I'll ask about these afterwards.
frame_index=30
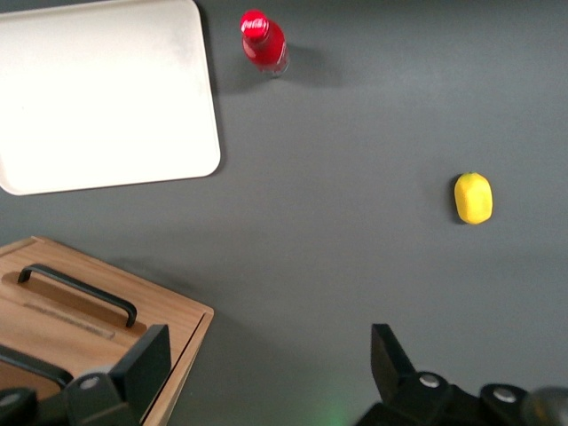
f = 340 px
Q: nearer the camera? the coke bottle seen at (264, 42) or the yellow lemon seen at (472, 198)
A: The coke bottle.
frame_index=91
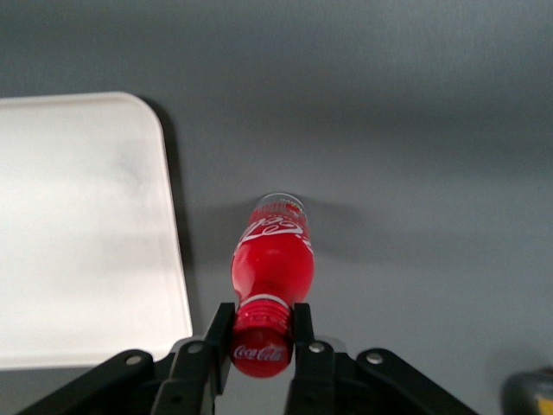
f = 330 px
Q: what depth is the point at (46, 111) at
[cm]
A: 28 cm.
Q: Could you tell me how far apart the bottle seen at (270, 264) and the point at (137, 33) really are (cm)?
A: 22 cm.
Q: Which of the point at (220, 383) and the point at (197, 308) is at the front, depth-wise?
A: The point at (220, 383).
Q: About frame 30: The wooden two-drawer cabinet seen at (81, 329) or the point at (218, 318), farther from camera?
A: The point at (218, 318).
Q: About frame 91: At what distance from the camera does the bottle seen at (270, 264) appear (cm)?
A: 18 cm.
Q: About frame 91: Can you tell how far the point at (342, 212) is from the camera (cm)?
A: 31 cm.
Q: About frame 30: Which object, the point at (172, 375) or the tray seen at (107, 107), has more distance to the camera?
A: The tray seen at (107, 107).
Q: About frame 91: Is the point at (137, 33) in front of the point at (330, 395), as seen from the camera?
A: No.
